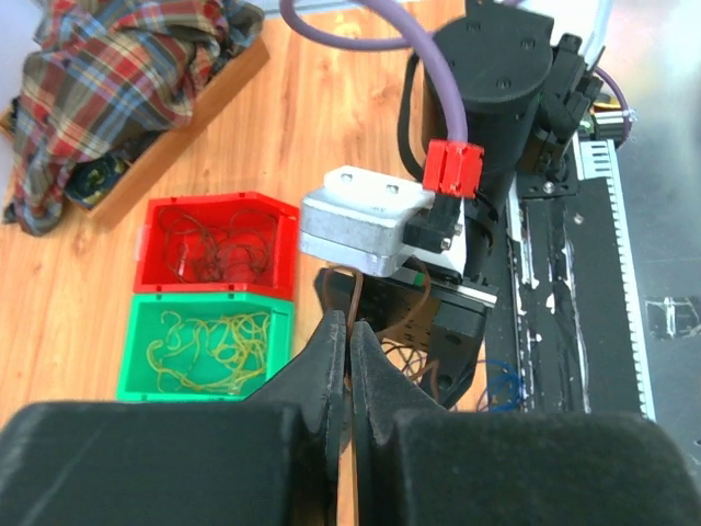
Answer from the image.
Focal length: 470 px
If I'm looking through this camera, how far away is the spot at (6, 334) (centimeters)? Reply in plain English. From the lens, the spot at (6, 334) is about 65.0 centimeters away.
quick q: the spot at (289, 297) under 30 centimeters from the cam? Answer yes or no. No
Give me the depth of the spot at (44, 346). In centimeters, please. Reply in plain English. Looking through the camera, the spot at (44, 346) is about 63.4 centimeters away.
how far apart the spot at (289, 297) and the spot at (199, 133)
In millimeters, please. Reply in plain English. Measured point to point, the spot at (289, 297) and the spot at (199, 133) are 304 millimeters apart.
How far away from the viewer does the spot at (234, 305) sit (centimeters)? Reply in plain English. In camera coordinates, the spot at (234, 305) has a depth of 53.2 centimeters.
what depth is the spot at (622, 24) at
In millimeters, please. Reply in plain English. Along the camera's viewing axis, the spot at (622, 24) is 625 millimeters out.
